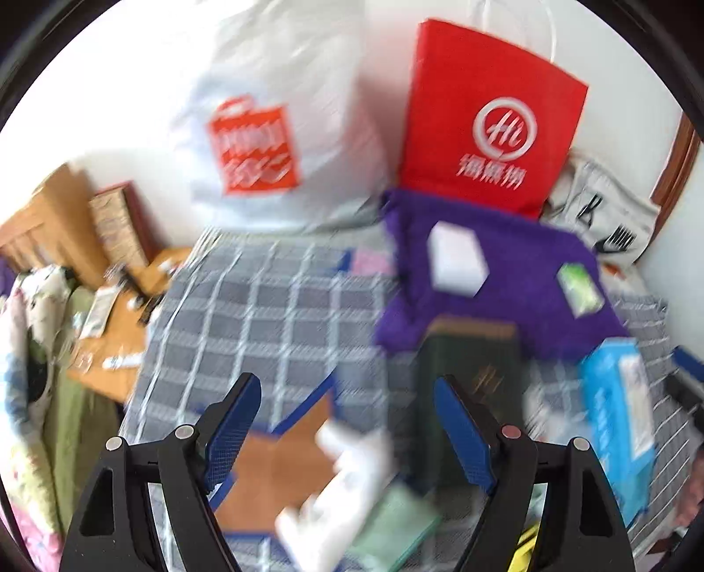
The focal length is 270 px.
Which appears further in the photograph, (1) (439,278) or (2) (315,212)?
(2) (315,212)

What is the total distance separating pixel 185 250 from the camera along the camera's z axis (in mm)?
558

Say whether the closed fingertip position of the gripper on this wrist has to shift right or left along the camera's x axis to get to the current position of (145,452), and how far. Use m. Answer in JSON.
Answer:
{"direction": "left", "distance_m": 0.060}

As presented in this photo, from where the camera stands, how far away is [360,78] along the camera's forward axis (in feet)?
0.927

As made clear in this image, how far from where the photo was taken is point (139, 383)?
0.199 metres

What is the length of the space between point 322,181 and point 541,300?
0.296 metres

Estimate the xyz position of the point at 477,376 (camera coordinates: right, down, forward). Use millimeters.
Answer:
(89, 49, 167)

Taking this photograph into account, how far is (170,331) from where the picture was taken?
23.6cm

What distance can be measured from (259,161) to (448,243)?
21.1 centimetres

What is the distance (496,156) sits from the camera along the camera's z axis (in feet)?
0.869

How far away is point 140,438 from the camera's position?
6.66 inches

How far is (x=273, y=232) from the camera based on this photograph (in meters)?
0.315

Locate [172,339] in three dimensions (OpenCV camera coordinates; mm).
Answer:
(-177, 34, 232)

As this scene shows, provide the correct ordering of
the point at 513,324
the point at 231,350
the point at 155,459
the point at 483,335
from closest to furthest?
the point at 155,459 → the point at 483,335 → the point at 231,350 → the point at 513,324

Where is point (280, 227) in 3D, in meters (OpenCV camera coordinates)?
(-0.081, -0.094, 0.309)

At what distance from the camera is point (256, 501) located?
162mm

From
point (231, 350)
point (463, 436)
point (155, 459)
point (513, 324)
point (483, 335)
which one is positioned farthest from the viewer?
point (513, 324)

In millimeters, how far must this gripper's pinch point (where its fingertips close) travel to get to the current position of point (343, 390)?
97

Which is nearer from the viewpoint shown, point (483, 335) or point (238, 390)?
point (238, 390)

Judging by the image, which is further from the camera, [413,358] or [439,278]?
[439,278]

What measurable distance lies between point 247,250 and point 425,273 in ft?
0.676

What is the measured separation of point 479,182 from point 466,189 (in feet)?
0.069

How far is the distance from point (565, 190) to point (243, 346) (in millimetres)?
505

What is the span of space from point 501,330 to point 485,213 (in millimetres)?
214

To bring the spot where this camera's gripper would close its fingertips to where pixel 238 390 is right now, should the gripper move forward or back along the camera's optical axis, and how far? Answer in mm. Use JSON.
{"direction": "back", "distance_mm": 41}

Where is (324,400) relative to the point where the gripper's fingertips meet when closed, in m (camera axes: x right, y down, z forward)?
(-0.019, 0.044, 0.085)

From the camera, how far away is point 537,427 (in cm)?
19.0
